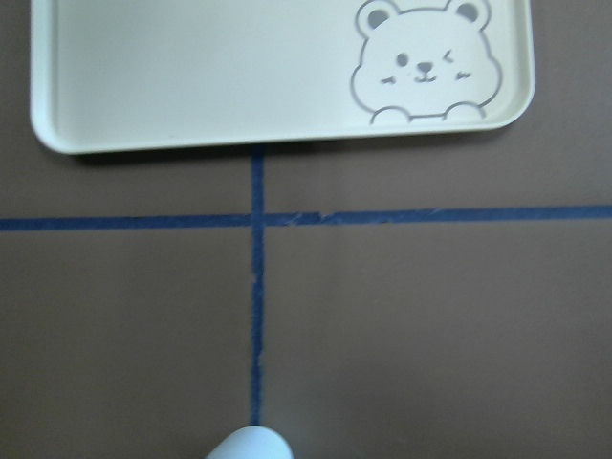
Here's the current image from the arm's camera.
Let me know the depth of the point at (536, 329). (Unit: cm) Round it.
Looks like 32 cm.

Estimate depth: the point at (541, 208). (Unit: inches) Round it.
13 in.

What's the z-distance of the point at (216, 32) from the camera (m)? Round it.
That's 0.35 m.

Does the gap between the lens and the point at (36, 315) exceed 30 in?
No.

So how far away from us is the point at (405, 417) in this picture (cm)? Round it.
Close to 32 cm.

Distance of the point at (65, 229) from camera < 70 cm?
Yes.

